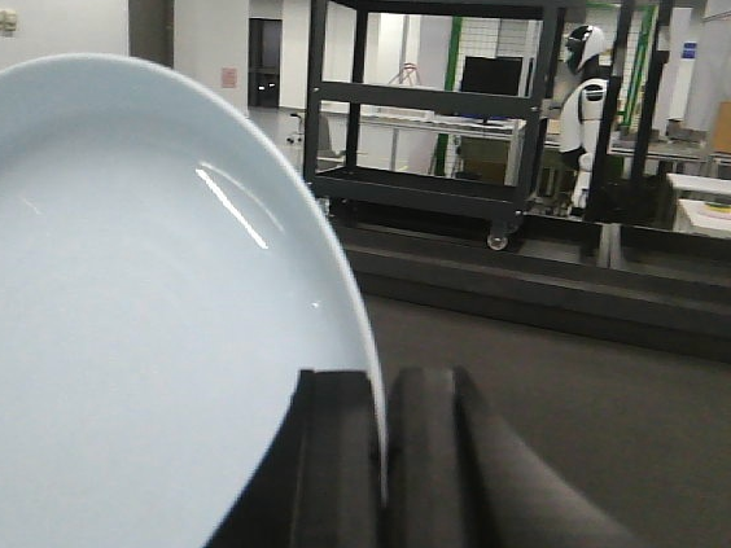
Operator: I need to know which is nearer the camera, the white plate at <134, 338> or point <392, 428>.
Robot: Point <392, 428> is nearer the lens.
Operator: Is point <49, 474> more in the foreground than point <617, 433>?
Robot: Yes
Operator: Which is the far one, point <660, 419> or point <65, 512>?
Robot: Point <660, 419>, by depth.
